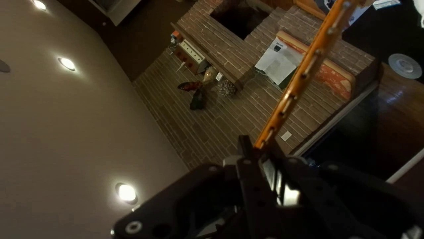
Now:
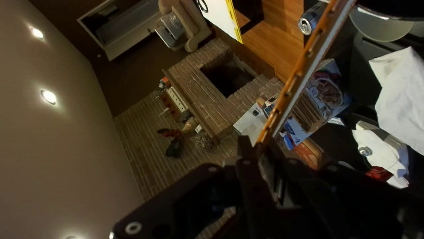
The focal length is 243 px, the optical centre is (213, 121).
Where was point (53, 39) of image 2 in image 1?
[56, 10]
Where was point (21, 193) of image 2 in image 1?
[66, 147]
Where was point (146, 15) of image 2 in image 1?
out of view
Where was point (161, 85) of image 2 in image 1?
[172, 40]
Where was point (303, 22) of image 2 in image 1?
out of view
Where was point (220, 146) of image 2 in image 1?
[244, 91]
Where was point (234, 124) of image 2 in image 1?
[255, 65]
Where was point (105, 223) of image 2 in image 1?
[146, 174]
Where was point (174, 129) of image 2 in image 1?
[194, 82]
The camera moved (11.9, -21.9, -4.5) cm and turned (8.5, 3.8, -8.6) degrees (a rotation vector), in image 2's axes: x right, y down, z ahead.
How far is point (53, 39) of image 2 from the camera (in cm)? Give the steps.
Match in image 1: (56, 10)
Lens distortion: small
Without the rotation = (56, 10) rotated by (-8.5, -3.8, 8.6) degrees = (59, 25)
Shift in y = 25 − 39 = -14 px
Pixels from centre = 25 − 121 = -96 px
Depth = (focal length × move down − pixels from centre × move ahead) / shift = (243 × (-21.9) − (-96) × (-4.5)) / (-14) = (-5321.7 − 432) / (-14) = -5753.7 / (-14) = 411.0 cm
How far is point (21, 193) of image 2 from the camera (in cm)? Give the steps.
Match in image 1: (66, 147)
Lens distortion: small
Without the rotation = (66, 147) rotated by (-8.5, -3.8, 8.6) degrees = (34, 161)
Shift in y = 161 − 193 = -32 px
Pixels from centre = 161 − 121 = 40 px
Depth = (focal length × move down − pixels from centre × move ahead) / shift = (243 × (-21.9) − 40 × (-4.5)) / (-32) = (-5321.7 − (-180)) / (-32) = -5141.7 / (-32) = 160.7 cm
